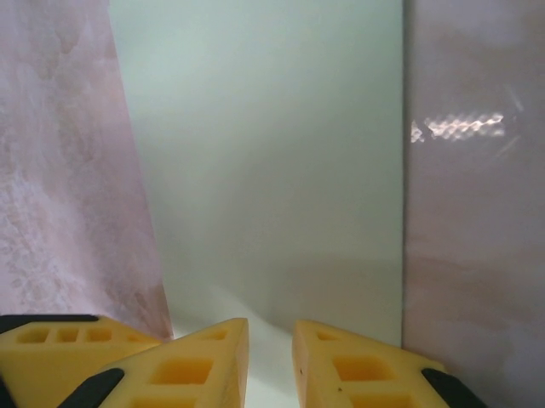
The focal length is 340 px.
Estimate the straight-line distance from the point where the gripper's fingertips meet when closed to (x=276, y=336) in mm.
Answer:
4

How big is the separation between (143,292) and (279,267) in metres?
0.088

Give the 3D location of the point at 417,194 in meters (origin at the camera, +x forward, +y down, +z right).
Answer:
(0.060, -0.002, 0.026)

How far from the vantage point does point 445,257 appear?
0.197ft

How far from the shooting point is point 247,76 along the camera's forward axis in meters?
0.078

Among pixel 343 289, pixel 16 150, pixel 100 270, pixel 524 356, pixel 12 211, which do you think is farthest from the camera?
pixel 12 211

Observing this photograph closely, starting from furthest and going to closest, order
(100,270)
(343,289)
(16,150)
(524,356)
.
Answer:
1. (16,150)
2. (100,270)
3. (343,289)
4. (524,356)

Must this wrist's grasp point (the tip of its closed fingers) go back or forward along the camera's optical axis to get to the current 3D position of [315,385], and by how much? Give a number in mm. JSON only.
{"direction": "back", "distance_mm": 32}

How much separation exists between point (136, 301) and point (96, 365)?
0.037m

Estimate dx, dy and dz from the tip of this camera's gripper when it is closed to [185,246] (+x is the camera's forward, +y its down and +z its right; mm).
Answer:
(22, -22, -31)

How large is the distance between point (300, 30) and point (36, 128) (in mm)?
175

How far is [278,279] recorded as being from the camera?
0.090 meters

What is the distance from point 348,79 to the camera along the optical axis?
2.47 inches

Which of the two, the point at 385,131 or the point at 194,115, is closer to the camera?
the point at 385,131

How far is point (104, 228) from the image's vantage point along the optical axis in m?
0.157

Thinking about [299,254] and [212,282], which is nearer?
[299,254]

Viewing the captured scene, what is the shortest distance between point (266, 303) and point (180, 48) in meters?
0.074

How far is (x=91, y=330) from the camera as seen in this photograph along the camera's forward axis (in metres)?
0.132

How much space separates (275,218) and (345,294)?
0.025 meters

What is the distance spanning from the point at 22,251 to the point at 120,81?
249 millimetres

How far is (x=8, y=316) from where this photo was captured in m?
0.135

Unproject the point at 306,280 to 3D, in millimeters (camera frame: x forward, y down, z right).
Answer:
(83, 18, 8)

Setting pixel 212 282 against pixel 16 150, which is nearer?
pixel 212 282

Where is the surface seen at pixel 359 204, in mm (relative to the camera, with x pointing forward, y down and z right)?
(68, -1, 18)

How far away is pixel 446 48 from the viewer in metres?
0.051

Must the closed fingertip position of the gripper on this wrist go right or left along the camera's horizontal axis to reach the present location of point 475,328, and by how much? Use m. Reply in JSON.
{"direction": "right", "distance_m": 0.036}

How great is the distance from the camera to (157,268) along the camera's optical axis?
0.133 m
